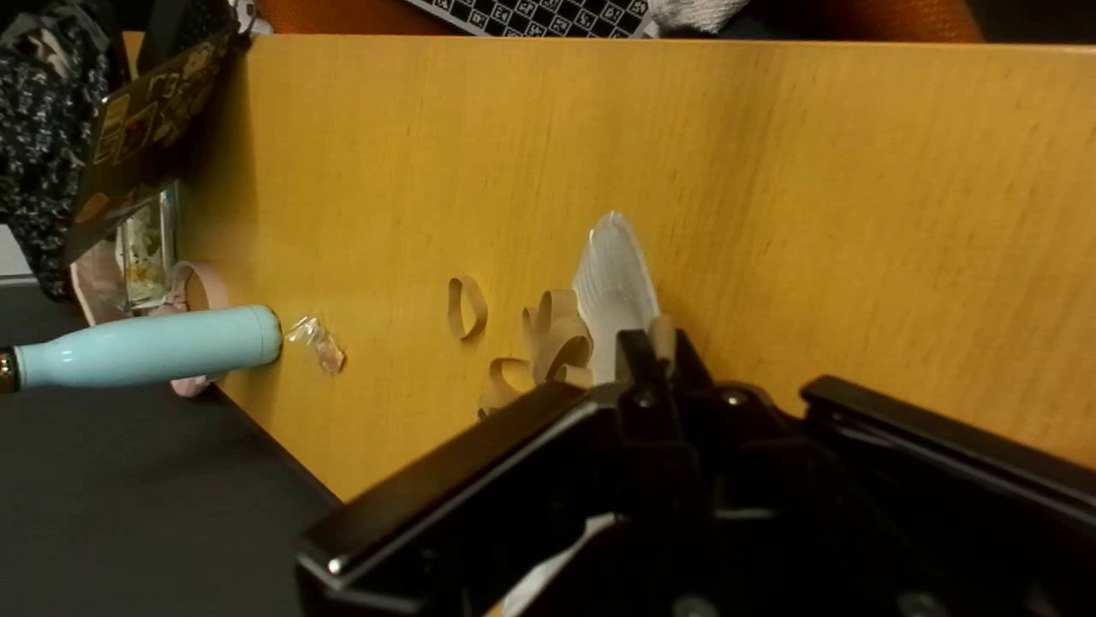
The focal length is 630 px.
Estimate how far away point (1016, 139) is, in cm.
24.8
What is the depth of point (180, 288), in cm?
86.9
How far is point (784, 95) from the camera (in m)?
0.309
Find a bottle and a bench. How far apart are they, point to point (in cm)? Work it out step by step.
Bottle: pixel (155, 347), depth ~ 61.4 cm
Bench: pixel (813, 215), depth ~ 30.5 cm
Gap across the image ~ 51.8 cm
Depth gap = 61.4 - 30.5 = 30.9 cm
Straight-line distance = sqrt(gap across the image**2 + depth gap**2) = sqrt(51.8**2 + 30.9**2) = 60.3 cm
